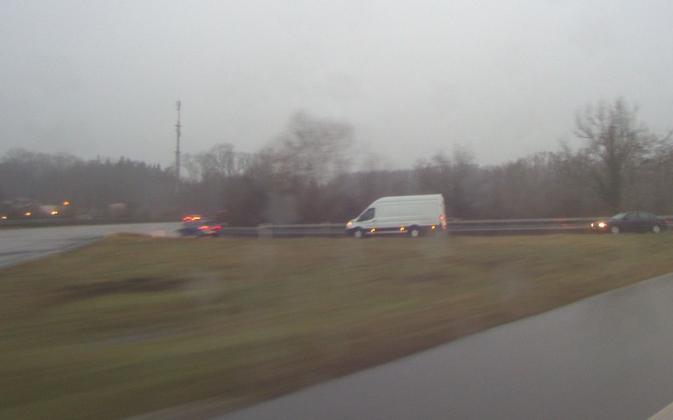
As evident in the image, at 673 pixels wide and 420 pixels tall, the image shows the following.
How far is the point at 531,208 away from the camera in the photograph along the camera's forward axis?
1475 inches

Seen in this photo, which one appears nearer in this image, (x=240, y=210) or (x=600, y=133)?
(x=600, y=133)

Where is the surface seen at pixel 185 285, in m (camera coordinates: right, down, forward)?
(-3.07, 1.48, 10.62)

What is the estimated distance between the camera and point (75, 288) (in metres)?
10.8

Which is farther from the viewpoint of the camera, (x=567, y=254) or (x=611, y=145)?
(x=611, y=145)

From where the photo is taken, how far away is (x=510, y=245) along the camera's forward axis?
58.6 feet

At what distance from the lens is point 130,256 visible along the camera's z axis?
19.1 metres

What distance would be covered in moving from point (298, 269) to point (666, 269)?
27.2ft

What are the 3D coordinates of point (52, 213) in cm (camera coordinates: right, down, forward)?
(-3347, 31, 6241)

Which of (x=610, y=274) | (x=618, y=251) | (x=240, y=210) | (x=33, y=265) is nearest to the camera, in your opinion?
(x=610, y=274)

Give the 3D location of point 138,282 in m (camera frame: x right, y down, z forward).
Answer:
(-4.39, 1.55, 11.65)

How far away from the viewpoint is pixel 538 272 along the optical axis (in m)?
11.4

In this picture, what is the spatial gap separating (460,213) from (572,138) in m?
14.8

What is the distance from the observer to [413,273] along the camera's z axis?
10359mm

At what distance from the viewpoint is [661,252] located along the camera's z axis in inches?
594

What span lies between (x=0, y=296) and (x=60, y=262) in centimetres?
874

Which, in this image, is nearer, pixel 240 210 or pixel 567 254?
pixel 567 254

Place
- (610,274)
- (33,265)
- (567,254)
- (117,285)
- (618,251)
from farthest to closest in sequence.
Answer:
(33,265), (618,251), (567,254), (117,285), (610,274)

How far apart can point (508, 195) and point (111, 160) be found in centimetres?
3018

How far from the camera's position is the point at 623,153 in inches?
1629

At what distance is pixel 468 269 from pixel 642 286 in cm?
347

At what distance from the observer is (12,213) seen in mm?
57487

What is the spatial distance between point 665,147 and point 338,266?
3660cm
